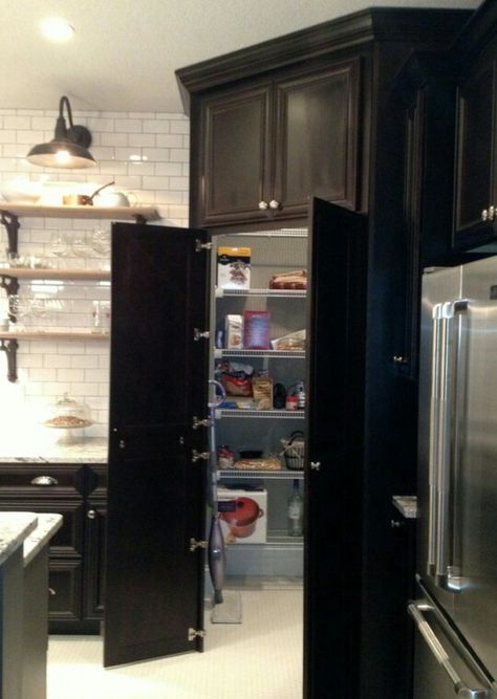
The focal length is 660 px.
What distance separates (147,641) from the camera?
2943 mm

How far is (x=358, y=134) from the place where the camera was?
252 cm

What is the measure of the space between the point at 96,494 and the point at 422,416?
1.73 m

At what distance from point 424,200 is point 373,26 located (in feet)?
2.35

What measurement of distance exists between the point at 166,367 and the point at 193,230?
0.63m

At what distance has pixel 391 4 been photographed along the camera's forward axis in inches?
94.3

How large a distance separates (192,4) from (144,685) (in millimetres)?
2699

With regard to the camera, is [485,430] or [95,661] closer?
[485,430]

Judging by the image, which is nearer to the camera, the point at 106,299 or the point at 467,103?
the point at 467,103

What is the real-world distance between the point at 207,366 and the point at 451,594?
1599mm

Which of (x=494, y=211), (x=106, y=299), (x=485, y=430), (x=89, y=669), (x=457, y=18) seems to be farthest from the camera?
(x=106, y=299)

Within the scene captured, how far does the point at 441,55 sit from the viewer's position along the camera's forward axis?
2203 mm

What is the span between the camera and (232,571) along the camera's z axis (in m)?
3.96

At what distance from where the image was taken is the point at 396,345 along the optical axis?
2504 mm

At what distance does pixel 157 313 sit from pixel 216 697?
1.62 meters

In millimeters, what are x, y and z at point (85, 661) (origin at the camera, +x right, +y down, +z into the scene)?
(-727, 1393, 2936)

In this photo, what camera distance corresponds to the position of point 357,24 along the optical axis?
2.46m

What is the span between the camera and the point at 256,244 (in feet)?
13.1

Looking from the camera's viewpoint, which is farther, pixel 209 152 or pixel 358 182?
pixel 209 152

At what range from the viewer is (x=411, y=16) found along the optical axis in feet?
7.93

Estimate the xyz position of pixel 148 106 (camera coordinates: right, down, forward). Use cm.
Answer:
(-55, -133, 360)

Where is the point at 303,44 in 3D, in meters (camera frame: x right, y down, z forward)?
(0.22, -1.21, 2.62)

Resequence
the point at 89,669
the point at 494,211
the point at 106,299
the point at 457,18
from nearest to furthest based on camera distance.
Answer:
1. the point at 494,211
2. the point at 457,18
3. the point at 89,669
4. the point at 106,299
